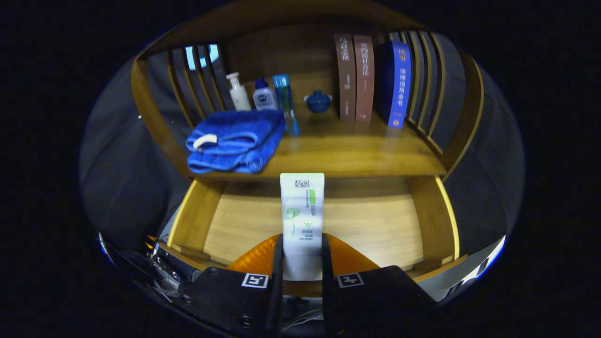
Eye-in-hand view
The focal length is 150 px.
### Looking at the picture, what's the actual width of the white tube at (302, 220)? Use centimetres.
3.5 centimetres

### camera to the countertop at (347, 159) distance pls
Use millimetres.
249 millimetres

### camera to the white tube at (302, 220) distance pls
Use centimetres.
13.0 centimetres

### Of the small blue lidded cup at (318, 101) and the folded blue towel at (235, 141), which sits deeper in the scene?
the small blue lidded cup

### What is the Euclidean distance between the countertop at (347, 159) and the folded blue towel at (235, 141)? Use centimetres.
19.6 centimetres

